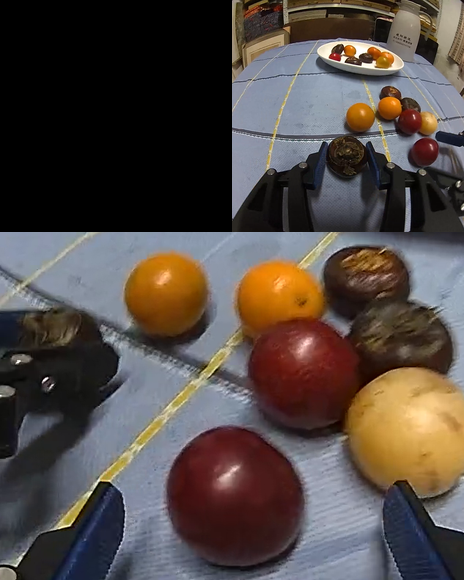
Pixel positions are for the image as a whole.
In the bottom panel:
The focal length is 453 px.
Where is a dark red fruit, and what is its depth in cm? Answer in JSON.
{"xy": [234, 496], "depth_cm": 11.1}
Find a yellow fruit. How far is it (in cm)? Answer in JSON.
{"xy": [412, 430], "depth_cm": 12.4}
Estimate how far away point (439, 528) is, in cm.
8.7
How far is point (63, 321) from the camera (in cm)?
17.9
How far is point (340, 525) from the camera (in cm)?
13.5
